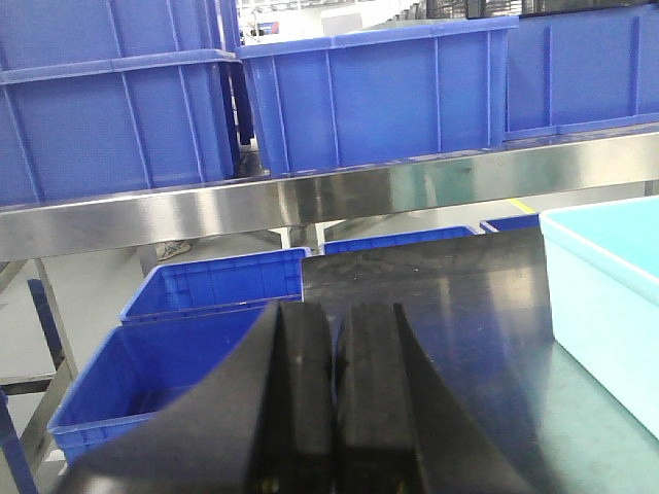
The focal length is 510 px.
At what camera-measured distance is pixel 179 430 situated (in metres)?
0.067

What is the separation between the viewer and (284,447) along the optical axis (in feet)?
0.259

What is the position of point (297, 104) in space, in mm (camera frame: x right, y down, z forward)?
(-30, -148, 644)

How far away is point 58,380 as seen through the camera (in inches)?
49.36

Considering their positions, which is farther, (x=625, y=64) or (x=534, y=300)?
(x=625, y=64)

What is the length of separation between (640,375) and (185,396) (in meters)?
0.304

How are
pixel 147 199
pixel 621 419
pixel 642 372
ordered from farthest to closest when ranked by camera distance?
pixel 147 199 → pixel 621 419 → pixel 642 372

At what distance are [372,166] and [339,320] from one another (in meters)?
0.237

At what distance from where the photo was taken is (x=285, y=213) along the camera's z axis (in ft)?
2.038

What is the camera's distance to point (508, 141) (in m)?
0.749

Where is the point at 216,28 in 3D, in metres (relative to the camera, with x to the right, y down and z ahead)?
(-0.135, -0.251, 0.665)

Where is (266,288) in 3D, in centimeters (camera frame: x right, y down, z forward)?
(-14.9, 18.2, 138.0)

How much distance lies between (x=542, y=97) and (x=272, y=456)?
807 millimetres

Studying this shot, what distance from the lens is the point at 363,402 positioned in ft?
0.272

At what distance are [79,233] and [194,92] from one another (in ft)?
0.710

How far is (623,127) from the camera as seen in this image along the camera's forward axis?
0.776 m

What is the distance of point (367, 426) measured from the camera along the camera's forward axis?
0.077m

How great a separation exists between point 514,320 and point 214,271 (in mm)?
1016

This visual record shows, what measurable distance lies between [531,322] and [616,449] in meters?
0.152

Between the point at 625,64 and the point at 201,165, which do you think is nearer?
the point at 201,165

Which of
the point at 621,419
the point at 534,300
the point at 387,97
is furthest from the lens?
the point at 387,97

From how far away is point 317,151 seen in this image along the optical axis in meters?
0.662

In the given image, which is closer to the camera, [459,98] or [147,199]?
[147,199]
